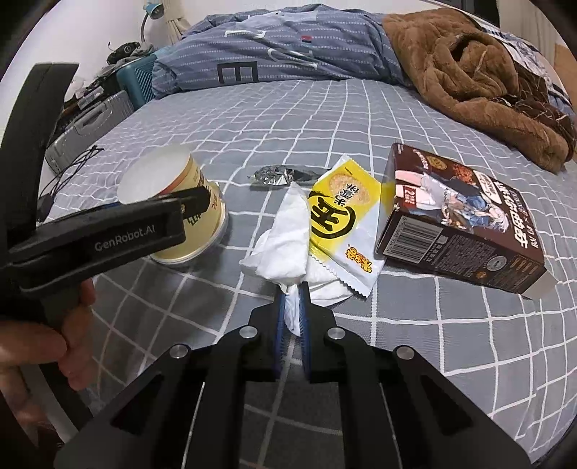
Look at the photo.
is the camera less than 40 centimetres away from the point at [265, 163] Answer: Yes.
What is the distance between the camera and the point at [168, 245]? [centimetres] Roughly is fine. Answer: About 9 centimetres.
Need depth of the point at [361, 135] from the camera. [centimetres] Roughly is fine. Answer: About 28 centimetres.
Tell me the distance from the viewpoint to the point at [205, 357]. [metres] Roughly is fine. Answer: About 0.06 metres.
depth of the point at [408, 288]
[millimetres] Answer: About 138 millimetres.
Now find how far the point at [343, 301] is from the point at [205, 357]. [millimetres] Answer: About 100 millimetres.
